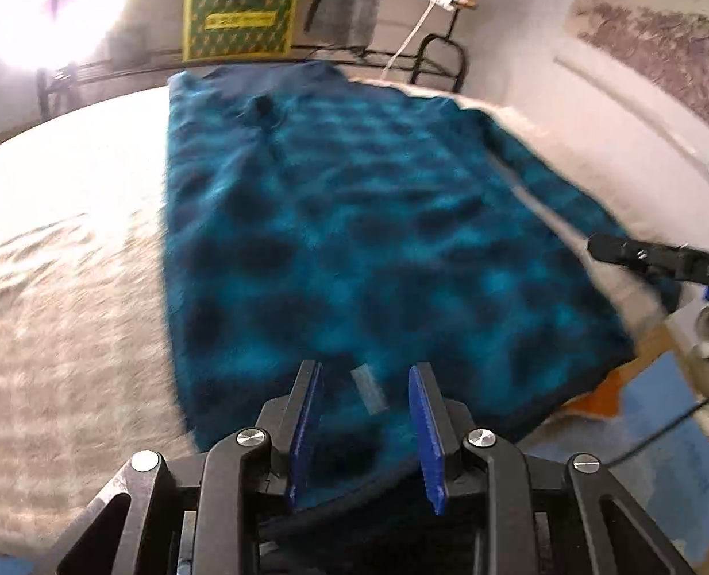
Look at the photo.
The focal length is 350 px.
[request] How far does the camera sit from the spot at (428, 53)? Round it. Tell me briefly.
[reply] Somewhere near 136 cm.
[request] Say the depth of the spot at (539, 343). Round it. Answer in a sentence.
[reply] It's 25 cm away.
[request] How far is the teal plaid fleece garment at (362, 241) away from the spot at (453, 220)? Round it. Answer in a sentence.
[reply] It comes to 11 cm.
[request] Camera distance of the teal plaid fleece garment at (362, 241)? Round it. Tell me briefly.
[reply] Looks like 30 cm.
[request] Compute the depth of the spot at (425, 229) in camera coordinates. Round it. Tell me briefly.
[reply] About 33 cm.
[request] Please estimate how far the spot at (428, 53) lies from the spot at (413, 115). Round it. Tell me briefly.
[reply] Somewhere around 120 cm.
